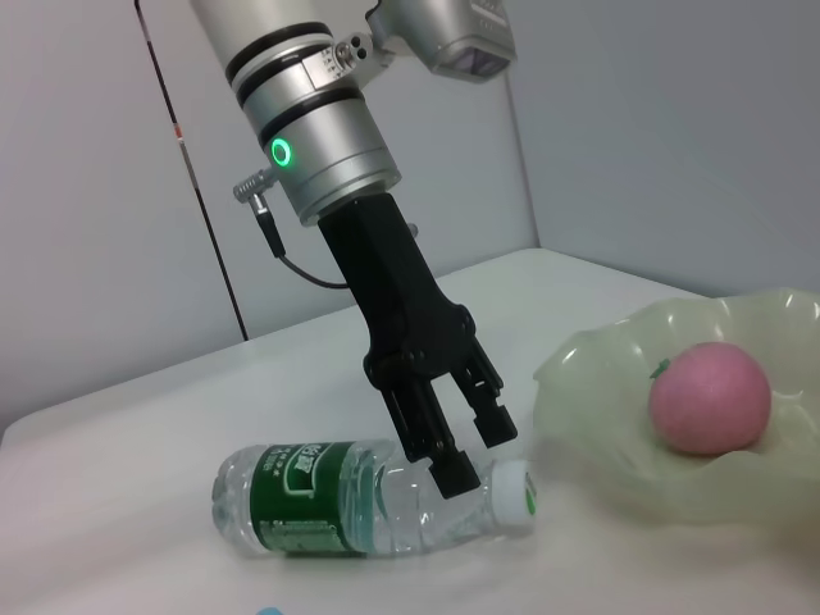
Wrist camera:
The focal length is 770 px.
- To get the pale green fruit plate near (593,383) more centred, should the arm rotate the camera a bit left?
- no
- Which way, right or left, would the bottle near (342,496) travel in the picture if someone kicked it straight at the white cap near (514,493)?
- right
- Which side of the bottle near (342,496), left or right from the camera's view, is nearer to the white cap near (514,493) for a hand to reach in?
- right
